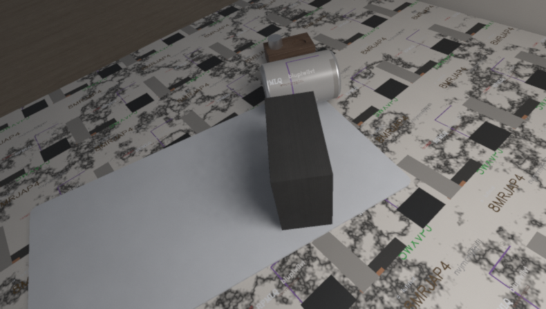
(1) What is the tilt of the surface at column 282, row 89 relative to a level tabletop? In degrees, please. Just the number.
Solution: 62
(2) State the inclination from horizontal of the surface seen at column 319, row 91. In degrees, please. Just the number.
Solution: 85
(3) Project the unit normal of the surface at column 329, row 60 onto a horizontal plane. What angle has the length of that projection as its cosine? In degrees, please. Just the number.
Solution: 70
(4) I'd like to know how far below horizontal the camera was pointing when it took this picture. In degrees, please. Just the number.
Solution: 49
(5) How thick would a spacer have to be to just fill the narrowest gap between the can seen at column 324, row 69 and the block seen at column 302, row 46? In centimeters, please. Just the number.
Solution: 6.0
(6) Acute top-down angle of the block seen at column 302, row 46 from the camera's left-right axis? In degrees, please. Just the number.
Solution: 13
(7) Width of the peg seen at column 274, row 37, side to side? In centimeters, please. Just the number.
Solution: 2.5
